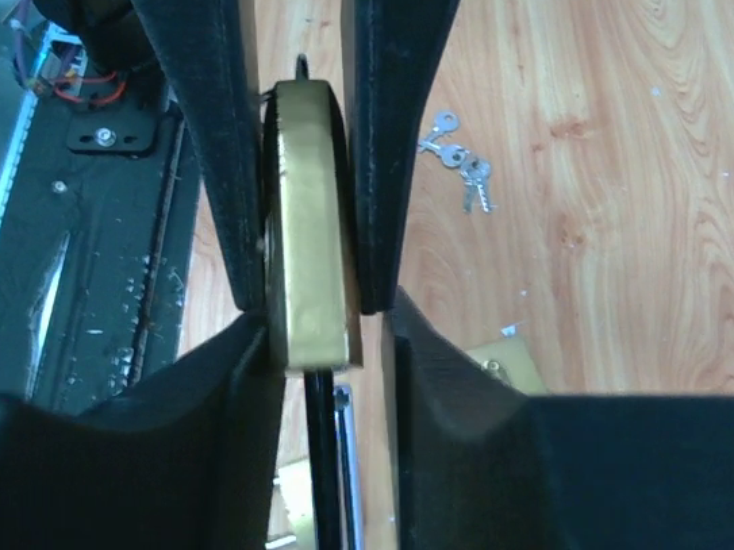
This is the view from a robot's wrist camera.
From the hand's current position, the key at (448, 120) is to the right.
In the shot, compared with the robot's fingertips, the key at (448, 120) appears higher.
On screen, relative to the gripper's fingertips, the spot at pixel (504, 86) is higher.
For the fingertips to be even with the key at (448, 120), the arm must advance 28 centimetres.
